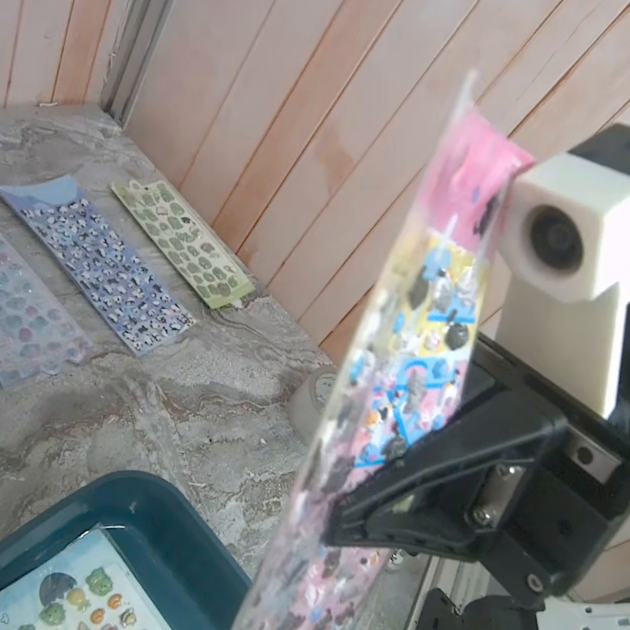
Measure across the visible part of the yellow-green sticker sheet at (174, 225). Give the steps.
Physical size: about 19.5 cm
Edge pixels: (138, 182), (238, 302)
Size in the image = sqrt((238 - 138)^2 + (302 - 182)^2) = 156 px
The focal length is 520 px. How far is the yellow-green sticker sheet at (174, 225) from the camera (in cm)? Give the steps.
Distance = focal length * physical size / size in the image = 520 * 19.5 / 156 = 65.0 cm
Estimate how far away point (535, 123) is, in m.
0.569
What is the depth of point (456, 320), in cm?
15.4
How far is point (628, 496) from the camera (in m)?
0.174
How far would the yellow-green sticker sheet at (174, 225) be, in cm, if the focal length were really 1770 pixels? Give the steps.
Distance = focal length * physical size / size in the image = 1770 * 19.5 / 156 = 221.2 cm
